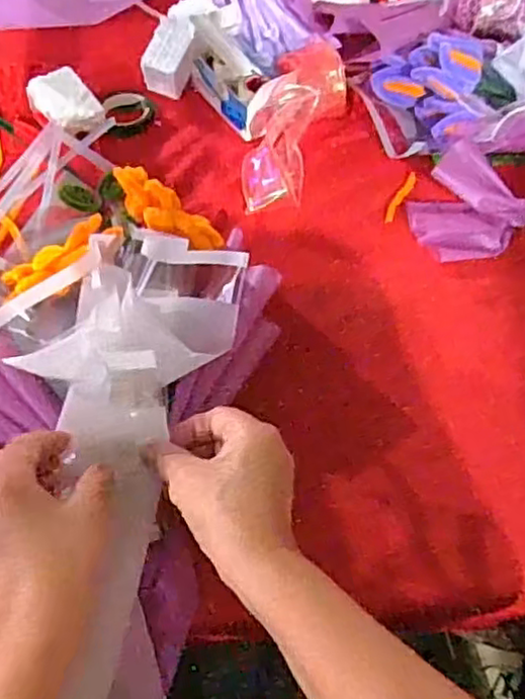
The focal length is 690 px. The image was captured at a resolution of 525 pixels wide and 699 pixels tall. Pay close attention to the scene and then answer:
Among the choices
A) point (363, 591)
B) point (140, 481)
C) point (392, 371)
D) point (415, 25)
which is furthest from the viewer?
point (415, 25)

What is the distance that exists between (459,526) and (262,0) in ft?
1.85

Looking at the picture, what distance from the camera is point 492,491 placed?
1.757ft

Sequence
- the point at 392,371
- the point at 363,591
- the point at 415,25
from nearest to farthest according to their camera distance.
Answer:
the point at 363,591 → the point at 392,371 → the point at 415,25

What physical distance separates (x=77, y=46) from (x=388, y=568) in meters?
0.61

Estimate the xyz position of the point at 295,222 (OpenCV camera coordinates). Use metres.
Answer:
(0.031, -0.119, 0.643)

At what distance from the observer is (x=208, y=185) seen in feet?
2.13

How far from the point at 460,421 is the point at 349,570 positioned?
149mm

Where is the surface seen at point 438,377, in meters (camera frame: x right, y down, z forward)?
(0.143, 0.022, 0.585)

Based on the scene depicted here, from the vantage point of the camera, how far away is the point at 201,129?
27.32 inches

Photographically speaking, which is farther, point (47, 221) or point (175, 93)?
point (175, 93)

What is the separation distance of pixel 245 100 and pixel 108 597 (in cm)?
47.3

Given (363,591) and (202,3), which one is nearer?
(363,591)

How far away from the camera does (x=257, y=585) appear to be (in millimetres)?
372

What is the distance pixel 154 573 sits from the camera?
46.7 centimetres

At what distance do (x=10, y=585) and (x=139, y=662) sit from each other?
0.11m

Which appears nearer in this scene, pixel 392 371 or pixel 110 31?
pixel 392 371

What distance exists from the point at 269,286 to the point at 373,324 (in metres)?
0.11

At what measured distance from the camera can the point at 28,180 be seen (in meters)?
0.61

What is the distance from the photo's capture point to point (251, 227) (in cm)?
63.6

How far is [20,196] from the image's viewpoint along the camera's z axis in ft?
1.97

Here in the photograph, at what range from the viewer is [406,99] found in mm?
703

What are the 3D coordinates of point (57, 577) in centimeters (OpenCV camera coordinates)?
(-10.6, 11.6, 35.5)
